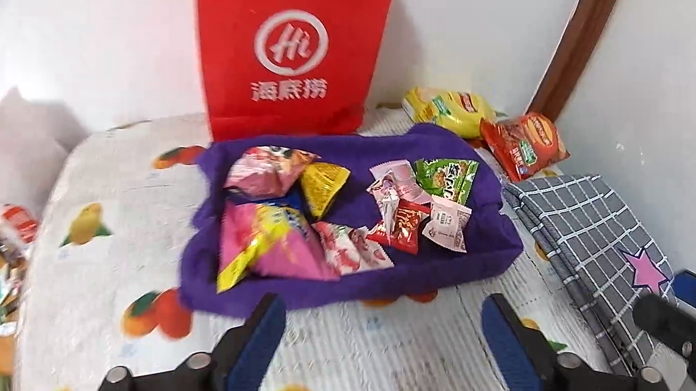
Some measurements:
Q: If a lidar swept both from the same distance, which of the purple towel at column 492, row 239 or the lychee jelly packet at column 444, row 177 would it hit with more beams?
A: The purple towel.
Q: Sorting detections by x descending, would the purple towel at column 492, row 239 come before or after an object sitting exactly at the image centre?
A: Before.
